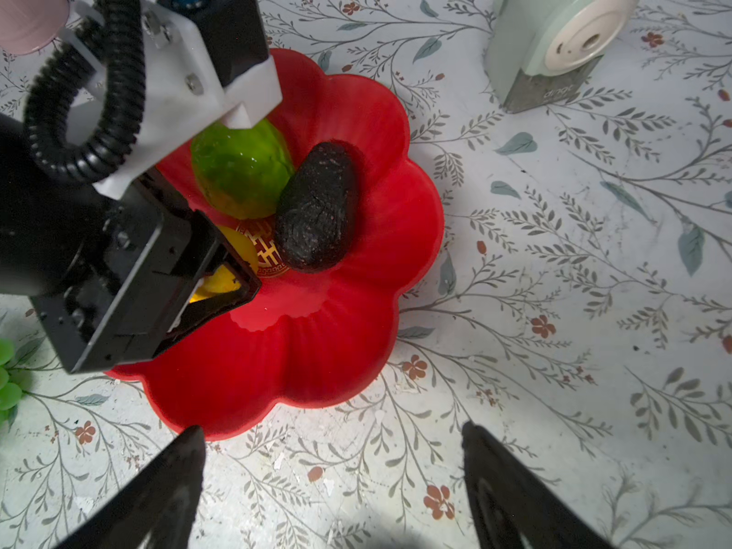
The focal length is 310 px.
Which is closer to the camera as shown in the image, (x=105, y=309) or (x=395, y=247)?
(x=105, y=309)

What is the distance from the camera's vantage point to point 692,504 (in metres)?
0.198

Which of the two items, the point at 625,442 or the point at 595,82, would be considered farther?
the point at 595,82

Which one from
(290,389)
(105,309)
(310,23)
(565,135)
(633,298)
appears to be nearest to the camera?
(105,309)

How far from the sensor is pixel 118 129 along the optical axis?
83 mm

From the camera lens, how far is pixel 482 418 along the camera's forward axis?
211mm

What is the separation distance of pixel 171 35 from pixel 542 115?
10.61 inches

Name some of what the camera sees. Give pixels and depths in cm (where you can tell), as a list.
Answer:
- lime-green scaly ball [240,166]: 18.9 cm
- small yellow fruit [240,251]
- red flower-shaped fruit bowl [317,357]: 20.0 cm
- pale green sharpener [554,48]: 20.2 cm

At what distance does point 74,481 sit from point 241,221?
0.217m

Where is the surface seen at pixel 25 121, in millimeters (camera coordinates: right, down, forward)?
(-105, -45, 84)

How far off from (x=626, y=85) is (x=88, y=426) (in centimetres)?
48.9

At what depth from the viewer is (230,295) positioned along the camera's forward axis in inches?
7.09

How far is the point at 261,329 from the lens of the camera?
0.743ft

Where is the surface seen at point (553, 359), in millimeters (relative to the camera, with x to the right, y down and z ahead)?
(122, 53, 219)

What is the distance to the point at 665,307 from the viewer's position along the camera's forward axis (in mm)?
224

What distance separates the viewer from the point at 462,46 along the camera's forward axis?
0.282 meters

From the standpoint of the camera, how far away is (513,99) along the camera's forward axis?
9.73 inches

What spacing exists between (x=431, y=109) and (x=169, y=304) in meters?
0.247
